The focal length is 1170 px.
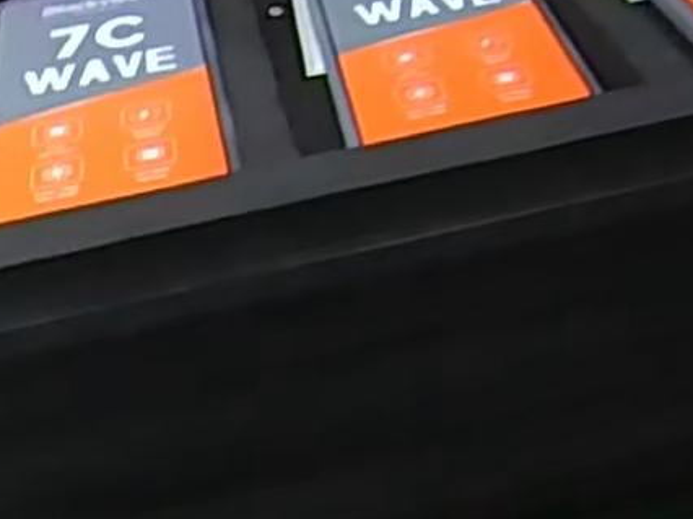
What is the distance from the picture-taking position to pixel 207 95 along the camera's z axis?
0.376 m

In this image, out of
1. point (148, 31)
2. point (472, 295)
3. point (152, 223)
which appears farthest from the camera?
point (148, 31)

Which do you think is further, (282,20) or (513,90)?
(282,20)

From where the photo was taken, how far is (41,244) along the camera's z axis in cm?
30.8

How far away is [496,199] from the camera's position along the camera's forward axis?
0.320 metres

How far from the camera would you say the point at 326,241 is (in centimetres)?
31.6

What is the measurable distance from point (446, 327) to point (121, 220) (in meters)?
0.103

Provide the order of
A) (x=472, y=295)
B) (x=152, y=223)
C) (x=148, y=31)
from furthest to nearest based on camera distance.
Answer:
(x=148, y=31) → (x=472, y=295) → (x=152, y=223)

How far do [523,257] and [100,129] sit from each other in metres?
0.137

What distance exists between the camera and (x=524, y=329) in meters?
0.359

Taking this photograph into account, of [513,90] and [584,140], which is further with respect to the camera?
[513,90]

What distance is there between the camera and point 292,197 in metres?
0.309

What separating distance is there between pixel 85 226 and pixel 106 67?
0.352 feet

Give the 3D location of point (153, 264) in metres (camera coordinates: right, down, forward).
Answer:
(-0.050, 0.001, 0.310)

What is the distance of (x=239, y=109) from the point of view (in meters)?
0.352

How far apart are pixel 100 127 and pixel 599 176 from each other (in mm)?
156

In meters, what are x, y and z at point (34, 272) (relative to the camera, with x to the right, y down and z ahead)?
(-0.080, 0.003, 0.308)

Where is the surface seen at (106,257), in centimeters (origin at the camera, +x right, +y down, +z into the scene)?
(-6.2, 0.0, 30.9)

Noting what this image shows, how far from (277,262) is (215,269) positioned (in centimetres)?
1.7

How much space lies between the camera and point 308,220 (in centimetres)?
31.2

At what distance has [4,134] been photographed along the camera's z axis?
37.4 cm

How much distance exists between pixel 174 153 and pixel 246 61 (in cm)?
4.3

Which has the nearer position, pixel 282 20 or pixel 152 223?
pixel 152 223
